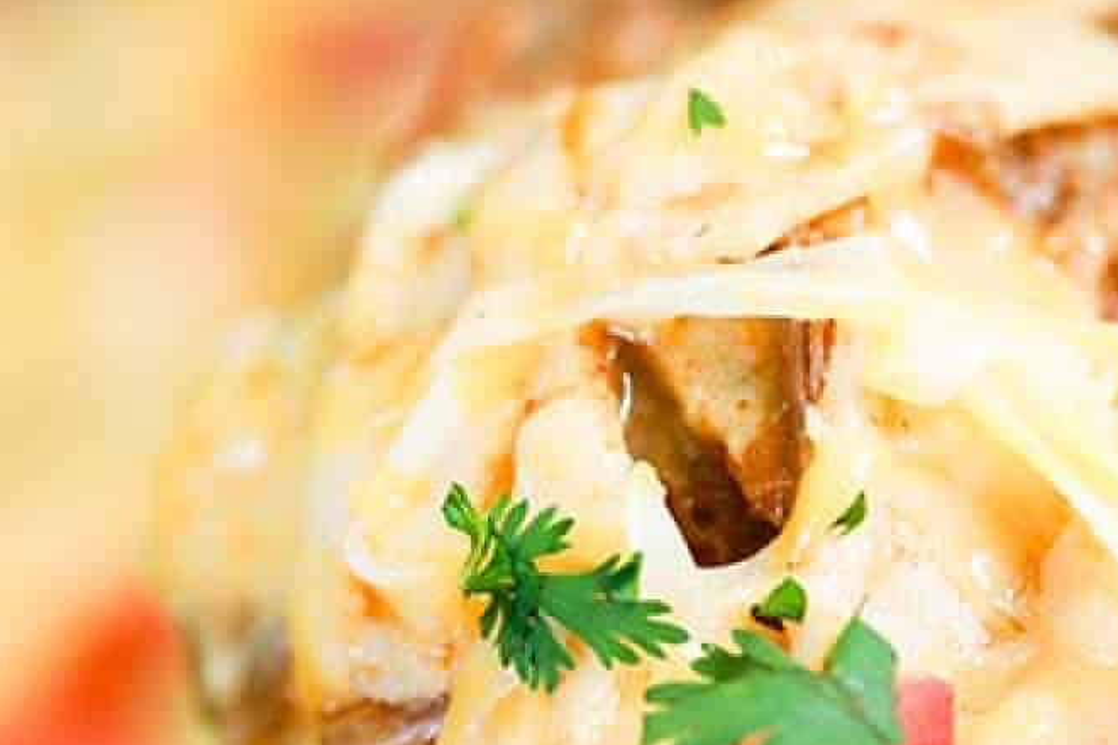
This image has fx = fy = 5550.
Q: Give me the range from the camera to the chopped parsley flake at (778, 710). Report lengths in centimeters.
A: 24.6 cm.
